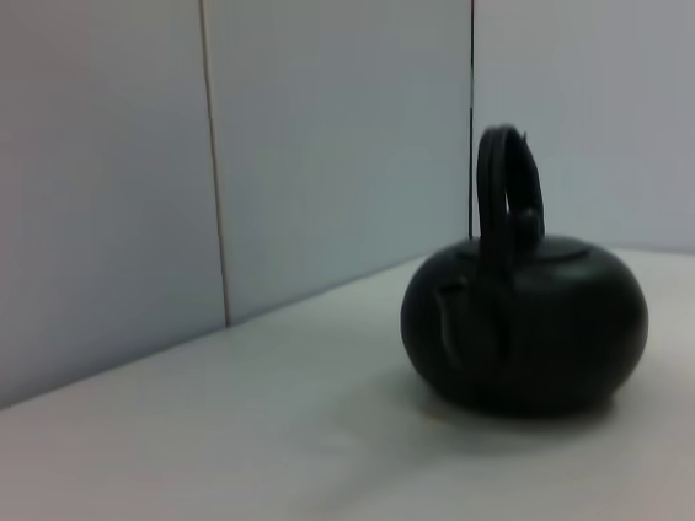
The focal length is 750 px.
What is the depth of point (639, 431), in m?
0.382
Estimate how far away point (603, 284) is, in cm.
38.3
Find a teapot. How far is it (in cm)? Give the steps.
Position in the image: (523, 325)
Endpoints: (447, 247), (645, 344)
Size in the image = √((645 − 447)² + (344 − 247)²) = 220 px
Physical size ≈ 11.6 cm
Distance from the camera = focal length × physical size ÷ size in the image = 750 × 11.6 ÷ 220 = 39.5 cm
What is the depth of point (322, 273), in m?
0.688
